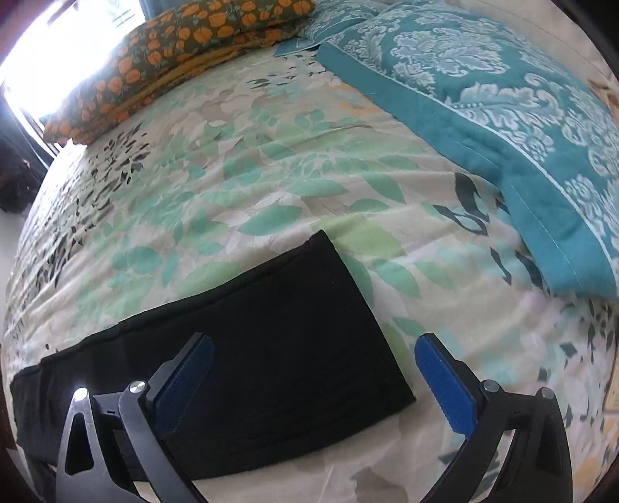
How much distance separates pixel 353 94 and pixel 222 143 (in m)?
0.199

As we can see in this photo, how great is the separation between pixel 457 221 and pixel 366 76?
0.291 metres

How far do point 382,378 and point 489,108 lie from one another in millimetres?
242

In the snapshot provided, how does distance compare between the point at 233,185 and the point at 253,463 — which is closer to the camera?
the point at 253,463

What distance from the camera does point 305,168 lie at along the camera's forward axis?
0.696 ft

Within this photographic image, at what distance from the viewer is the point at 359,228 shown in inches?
6.80

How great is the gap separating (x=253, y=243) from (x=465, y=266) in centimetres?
16.1

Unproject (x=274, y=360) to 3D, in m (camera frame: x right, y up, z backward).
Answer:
(-0.024, -0.057, -0.135)

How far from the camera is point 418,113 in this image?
0.217m

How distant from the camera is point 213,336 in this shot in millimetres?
149

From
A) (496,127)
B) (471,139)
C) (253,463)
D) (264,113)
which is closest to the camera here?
(253,463)

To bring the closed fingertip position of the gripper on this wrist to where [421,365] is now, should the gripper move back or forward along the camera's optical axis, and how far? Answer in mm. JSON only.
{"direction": "back", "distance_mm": 35}

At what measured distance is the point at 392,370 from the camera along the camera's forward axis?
123 mm

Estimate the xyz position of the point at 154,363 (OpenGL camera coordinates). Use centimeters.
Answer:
(-12.4, -7.6, -14.5)

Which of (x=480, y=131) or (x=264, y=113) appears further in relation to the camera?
(x=264, y=113)

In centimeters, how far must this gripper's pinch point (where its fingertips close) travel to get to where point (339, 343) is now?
1.7

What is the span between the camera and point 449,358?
0.258 feet

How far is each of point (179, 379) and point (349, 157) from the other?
0.218 meters

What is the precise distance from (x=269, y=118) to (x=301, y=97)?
0.069m

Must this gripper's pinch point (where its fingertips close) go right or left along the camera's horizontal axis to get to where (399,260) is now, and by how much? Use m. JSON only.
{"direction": "right", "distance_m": 0.058}

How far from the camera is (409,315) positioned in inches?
5.50

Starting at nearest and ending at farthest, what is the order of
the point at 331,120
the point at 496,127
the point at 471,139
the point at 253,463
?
the point at 253,463 → the point at 496,127 → the point at 471,139 → the point at 331,120

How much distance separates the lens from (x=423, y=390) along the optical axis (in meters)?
0.118

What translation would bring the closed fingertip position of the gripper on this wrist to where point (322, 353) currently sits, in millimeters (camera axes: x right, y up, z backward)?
(5, -15, -4)

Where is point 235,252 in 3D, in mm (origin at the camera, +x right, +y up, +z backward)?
(-62, 11, -184)

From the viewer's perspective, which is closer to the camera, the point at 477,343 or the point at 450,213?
the point at 477,343

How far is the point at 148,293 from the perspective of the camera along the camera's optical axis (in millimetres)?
186
